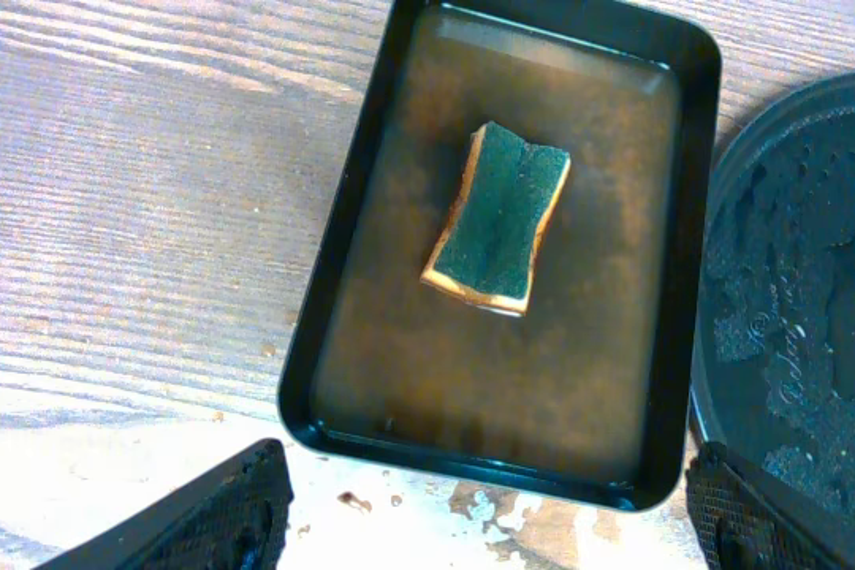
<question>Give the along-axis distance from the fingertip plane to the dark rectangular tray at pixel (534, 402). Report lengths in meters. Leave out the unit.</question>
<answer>0.147</answer>
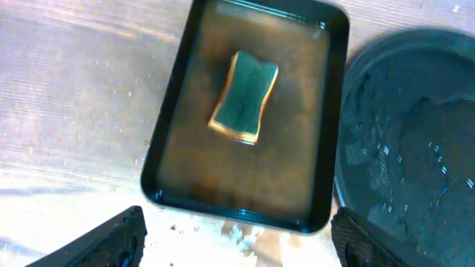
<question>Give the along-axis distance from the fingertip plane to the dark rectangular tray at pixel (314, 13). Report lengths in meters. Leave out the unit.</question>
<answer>0.277</answer>
